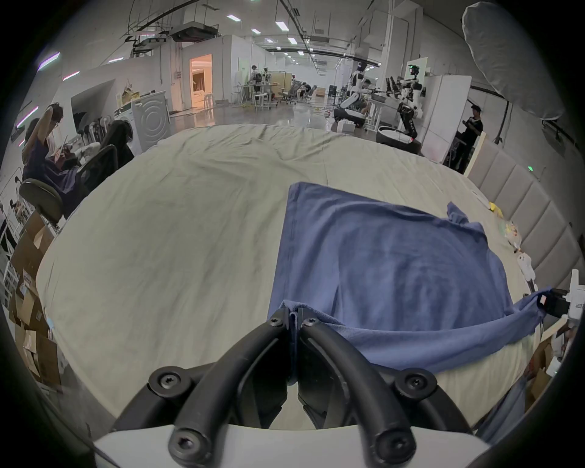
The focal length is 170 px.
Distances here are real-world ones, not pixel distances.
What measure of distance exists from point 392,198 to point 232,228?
39.6 cm

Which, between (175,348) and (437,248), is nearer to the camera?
(175,348)

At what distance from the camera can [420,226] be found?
341mm

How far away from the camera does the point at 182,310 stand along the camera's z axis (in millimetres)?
186

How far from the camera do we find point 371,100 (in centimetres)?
270.1

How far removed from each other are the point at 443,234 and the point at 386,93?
2954 millimetres

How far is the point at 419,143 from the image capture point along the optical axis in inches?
76.52

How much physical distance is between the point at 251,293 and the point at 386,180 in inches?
19.65

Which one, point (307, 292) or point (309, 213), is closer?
point (307, 292)

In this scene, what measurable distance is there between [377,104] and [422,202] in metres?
3.963

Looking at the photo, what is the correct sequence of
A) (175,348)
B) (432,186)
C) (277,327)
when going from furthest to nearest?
(432,186), (175,348), (277,327)

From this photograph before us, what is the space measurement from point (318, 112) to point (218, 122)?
8.859 feet

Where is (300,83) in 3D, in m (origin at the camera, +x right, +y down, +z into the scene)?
(0.275, -5.240, 4.511)

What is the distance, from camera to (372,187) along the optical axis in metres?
0.427

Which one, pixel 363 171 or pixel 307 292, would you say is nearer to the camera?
pixel 307 292

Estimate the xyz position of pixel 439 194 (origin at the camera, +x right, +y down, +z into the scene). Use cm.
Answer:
(54.8, -15.0, 48.3)

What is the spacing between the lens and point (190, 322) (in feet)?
0.582

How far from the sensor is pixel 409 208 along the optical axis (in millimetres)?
362

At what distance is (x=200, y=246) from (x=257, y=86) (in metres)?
6.025

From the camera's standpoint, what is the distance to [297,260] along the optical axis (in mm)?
253

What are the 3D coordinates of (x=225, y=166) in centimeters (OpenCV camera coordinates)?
(-18.8, -19.3, 44.1)

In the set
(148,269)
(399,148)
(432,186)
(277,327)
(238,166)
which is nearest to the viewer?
(277,327)

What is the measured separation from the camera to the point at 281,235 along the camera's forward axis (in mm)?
283
